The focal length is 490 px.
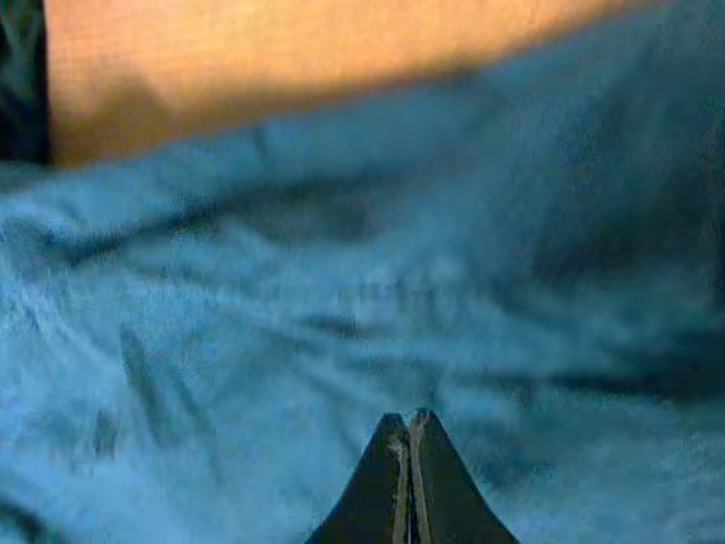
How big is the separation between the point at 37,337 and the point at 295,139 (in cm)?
19.9

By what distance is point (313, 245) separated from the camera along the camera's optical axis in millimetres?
211

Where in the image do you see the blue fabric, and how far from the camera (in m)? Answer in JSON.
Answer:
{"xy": [378, 287], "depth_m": 0.195}

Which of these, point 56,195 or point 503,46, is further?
point 56,195

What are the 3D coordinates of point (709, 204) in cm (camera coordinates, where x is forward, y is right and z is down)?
(12.2, 9.2, -1.8)

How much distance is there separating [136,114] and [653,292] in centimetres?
26.4

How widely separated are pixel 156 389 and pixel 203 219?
9.6 cm

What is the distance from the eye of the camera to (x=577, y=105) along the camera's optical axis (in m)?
0.140

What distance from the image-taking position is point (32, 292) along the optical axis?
290 millimetres

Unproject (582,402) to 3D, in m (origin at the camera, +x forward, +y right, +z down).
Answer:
(0.150, 0.070, 0.042)

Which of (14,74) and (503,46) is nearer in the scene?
(503,46)

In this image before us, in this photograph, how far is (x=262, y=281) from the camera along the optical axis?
0.227m

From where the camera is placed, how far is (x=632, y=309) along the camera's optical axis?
138 mm

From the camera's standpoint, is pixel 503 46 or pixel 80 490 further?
pixel 80 490

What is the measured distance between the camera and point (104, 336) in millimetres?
278

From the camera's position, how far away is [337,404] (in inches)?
8.35

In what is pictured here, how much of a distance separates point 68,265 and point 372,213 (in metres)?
0.185

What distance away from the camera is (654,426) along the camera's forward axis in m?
0.137
